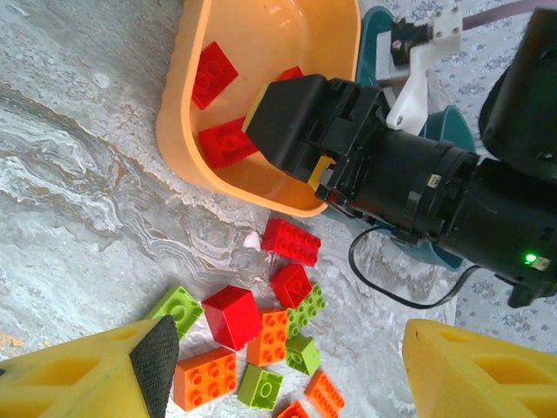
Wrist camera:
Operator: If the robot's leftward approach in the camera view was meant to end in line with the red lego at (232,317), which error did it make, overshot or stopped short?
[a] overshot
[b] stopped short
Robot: [b] stopped short
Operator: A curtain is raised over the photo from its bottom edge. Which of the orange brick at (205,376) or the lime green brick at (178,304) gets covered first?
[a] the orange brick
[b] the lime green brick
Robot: [a] the orange brick
